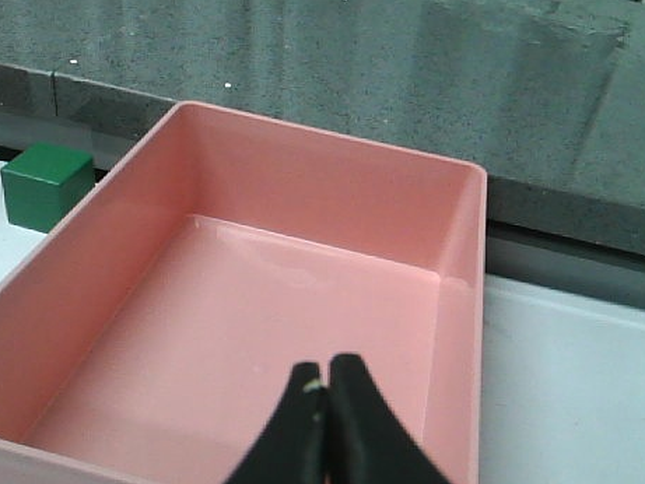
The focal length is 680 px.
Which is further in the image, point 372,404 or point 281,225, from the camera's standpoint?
point 281,225

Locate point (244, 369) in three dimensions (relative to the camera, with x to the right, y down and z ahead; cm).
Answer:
(-5.0, 8.2, 44.2)

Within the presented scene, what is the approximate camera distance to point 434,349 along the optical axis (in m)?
0.48

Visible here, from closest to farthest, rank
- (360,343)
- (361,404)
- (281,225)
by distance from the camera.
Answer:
(361,404) → (360,343) → (281,225)

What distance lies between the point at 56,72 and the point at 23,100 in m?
0.04

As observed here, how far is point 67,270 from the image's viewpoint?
396mm

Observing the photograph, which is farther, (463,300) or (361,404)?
(463,300)

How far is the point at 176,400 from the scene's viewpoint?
16.36 inches

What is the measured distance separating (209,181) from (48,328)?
0.656ft

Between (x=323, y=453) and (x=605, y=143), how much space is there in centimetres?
55.5

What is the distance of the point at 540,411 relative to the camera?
1.481 ft

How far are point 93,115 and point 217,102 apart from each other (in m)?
0.10

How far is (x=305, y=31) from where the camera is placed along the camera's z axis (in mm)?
717

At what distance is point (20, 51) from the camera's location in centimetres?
58.1

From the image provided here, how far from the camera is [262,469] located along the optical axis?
0.08 m

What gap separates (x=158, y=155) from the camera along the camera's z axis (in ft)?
1.60

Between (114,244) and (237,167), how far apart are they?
12.8 centimetres

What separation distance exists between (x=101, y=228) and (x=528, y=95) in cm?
41.9

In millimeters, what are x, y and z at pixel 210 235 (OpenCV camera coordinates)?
(-90, -5, 554)

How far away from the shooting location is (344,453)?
3.43 inches

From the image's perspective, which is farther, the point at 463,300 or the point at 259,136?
the point at 259,136

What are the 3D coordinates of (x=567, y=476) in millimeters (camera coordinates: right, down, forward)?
(146, 140, 414)

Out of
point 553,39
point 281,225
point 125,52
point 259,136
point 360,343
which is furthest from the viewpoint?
point 553,39
